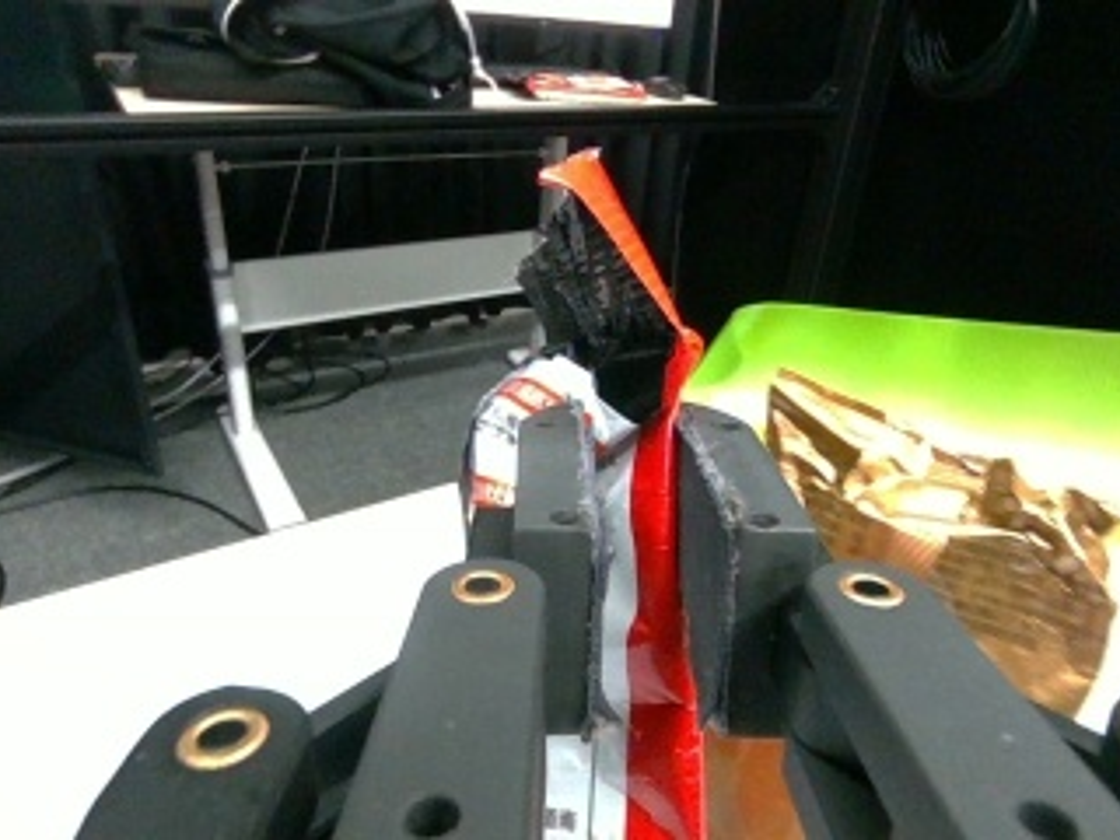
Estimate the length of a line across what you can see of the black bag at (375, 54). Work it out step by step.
True size ≈ 30.8 cm
Opposite edges: (239, 54), (470, 54)
Size in pixels = 470 - 239 = 231 px
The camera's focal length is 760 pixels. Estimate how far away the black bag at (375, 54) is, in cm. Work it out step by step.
Distance from the camera = focal length × true size / size in pixels = 760 × 30.8 / 231 = 101.3 cm
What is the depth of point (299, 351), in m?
1.971
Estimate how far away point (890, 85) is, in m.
1.380
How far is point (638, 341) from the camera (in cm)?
11.5
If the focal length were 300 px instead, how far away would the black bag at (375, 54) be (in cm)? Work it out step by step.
Distance from the camera = focal length × true size / size in pixels = 300 × 30.8 / 231 = 40.0 cm
